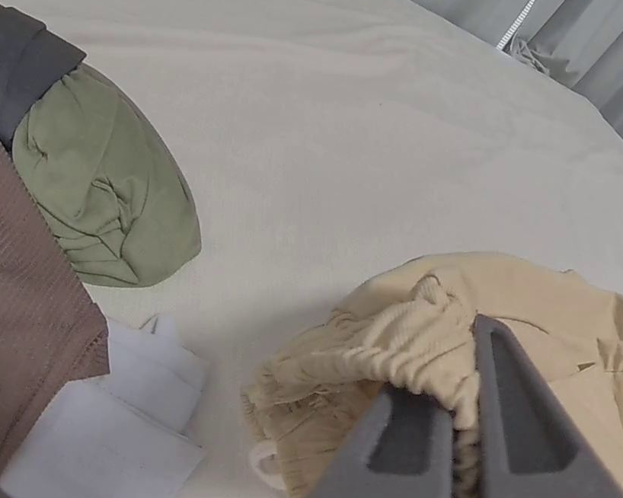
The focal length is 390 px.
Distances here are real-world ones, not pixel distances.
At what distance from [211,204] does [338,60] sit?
322 mm

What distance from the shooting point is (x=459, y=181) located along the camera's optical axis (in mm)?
445

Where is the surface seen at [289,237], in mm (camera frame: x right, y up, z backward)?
(-16, 8, -304)

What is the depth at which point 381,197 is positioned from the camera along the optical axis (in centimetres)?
37.1

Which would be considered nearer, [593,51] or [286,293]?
[286,293]

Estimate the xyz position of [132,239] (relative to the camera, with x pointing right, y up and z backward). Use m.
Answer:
(-0.100, 0.001, -0.230)

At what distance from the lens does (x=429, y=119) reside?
20.17 inches

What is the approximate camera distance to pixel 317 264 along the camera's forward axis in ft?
0.980

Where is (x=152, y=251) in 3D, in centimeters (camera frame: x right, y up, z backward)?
(-9.0, -0.5, -23.5)

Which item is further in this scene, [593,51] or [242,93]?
[593,51]

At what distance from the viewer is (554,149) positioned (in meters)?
0.669

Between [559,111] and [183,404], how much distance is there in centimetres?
111.2

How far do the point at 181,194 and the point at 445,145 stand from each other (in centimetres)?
35.3

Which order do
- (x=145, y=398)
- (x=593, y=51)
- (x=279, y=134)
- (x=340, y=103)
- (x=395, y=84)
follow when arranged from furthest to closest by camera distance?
(x=593, y=51) > (x=395, y=84) > (x=340, y=103) > (x=279, y=134) > (x=145, y=398)

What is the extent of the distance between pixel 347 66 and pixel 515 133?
0.345m

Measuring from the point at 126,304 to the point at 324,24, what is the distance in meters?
0.514

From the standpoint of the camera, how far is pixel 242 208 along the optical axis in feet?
0.990

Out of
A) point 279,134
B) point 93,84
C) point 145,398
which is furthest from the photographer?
point 279,134

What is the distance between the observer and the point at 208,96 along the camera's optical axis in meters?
0.353

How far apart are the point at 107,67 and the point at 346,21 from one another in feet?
1.465

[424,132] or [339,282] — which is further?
[424,132]

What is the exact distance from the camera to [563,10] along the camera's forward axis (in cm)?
98.5

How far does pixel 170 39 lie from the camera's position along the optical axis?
37.0 cm
